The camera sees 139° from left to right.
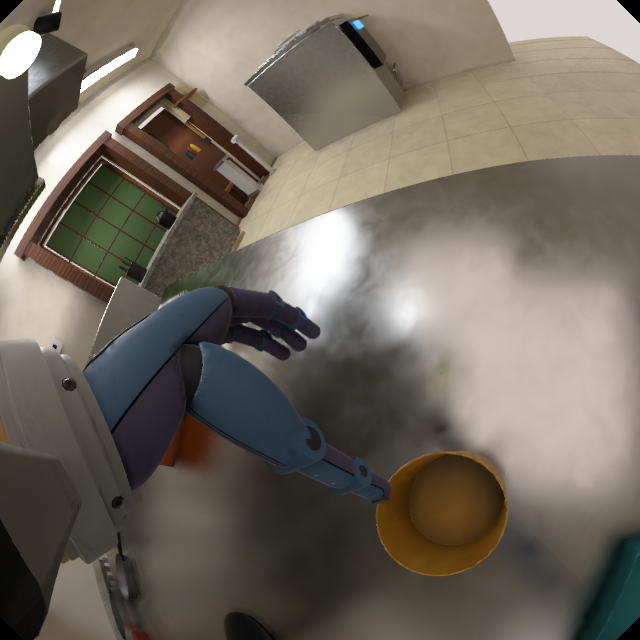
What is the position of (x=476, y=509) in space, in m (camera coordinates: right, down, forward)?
(0.166, 0.201, 0.193)

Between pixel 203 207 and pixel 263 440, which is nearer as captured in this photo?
pixel 263 440

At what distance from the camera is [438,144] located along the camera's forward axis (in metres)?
1.778

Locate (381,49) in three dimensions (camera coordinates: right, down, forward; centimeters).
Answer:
(79.4, -349.3, 203.2)

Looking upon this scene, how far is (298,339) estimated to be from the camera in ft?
0.734

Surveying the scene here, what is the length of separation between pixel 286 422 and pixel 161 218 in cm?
353.0

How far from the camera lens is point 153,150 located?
2.677 metres

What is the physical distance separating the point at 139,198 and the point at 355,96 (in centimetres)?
322.4

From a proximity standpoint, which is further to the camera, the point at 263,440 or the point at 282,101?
the point at 282,101

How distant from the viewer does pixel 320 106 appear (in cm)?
260.8

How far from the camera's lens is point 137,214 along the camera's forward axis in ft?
9.478

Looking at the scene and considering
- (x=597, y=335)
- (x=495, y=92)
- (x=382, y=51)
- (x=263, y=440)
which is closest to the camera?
(x=263, y=440)

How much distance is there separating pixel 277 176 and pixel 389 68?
2530mm

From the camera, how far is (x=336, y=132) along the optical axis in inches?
116.61

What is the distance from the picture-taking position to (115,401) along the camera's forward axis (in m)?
0.050

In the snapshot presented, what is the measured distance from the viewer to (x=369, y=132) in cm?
264.1

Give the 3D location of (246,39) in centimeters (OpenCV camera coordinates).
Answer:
(-109.1, -416.4, 217.7)

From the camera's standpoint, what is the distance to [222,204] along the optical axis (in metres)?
3.707

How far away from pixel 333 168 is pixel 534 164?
9.439ft

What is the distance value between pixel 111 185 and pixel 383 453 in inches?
168.09

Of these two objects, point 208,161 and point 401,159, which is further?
point 208,161

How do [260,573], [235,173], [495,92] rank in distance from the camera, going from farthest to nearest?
[235,173] → [495,92] → [260,573]

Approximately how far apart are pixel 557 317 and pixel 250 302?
324mm
